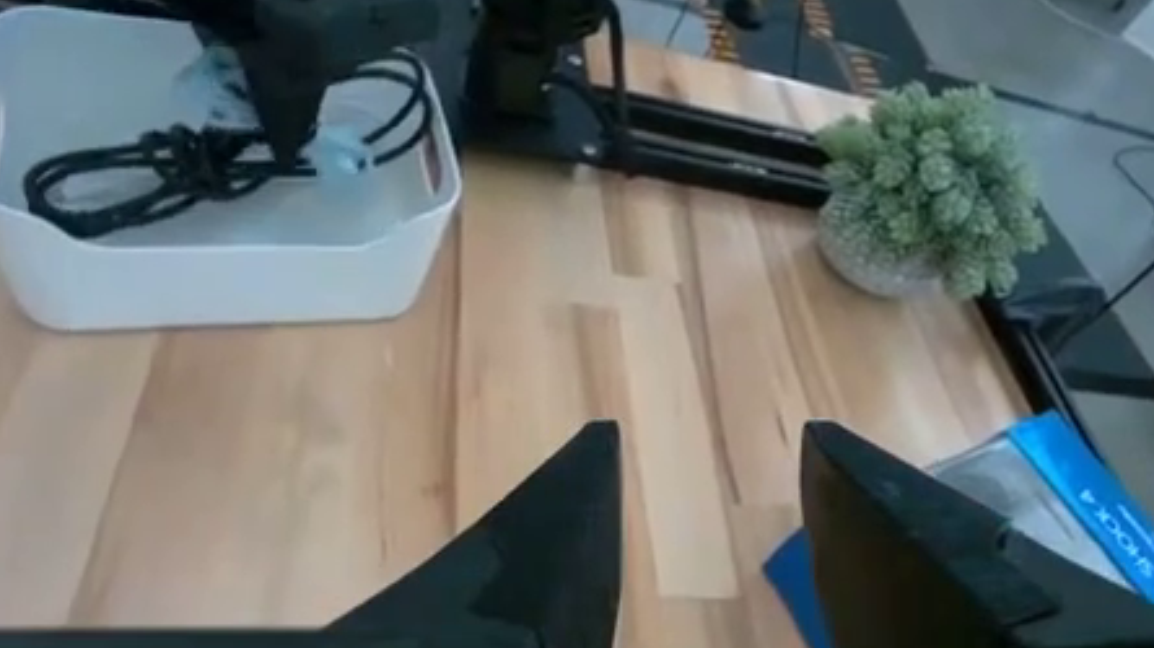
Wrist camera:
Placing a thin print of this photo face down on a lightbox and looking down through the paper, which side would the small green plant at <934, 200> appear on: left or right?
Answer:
Left.
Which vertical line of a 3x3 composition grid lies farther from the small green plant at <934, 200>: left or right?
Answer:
Left.
